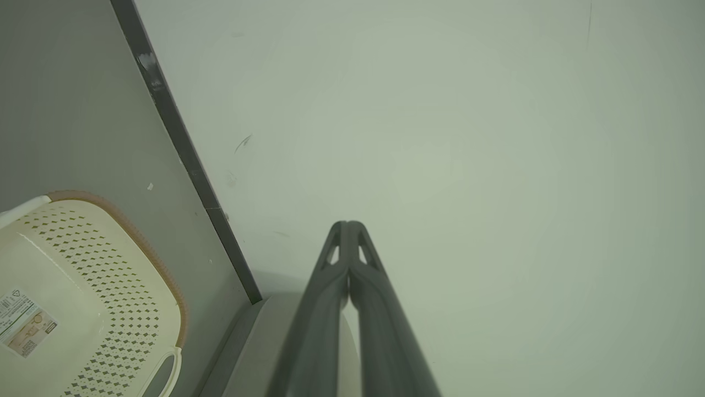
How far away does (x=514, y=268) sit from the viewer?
0.652 metres

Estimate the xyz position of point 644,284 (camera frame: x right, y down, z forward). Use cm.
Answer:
(72.4, 23.2, 61.7)

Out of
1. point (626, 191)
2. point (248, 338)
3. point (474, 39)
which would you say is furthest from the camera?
point (248, 338)

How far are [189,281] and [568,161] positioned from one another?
0.852 m

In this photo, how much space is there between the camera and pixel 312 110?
0.539 meters

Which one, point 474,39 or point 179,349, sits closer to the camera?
point 179,349

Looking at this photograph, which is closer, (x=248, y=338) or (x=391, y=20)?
(x=391, y=20)

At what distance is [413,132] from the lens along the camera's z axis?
0.536m

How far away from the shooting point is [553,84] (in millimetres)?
457

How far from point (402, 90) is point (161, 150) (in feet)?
1.710

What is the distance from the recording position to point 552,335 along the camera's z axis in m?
0.741

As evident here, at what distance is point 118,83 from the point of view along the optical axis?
1.587 ft

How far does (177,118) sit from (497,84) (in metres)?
0.652

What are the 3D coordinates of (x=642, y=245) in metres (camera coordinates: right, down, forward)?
(0.657, 0.123, 0.569)

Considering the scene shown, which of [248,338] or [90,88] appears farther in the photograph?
[248,338]

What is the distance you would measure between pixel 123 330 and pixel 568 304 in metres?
0.971

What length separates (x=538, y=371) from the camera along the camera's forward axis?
0.831 m

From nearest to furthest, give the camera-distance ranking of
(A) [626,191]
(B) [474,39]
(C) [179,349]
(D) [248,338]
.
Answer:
(C) [179,349]
(B) [474,39]
(A) [626,191]
(D) [248,338]

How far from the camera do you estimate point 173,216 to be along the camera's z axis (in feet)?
1.927

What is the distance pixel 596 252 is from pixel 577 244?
55mm

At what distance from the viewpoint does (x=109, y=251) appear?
0.356m

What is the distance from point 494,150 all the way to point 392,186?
0.707 ft

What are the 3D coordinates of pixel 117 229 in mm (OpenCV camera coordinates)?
(-304, 50, 335)
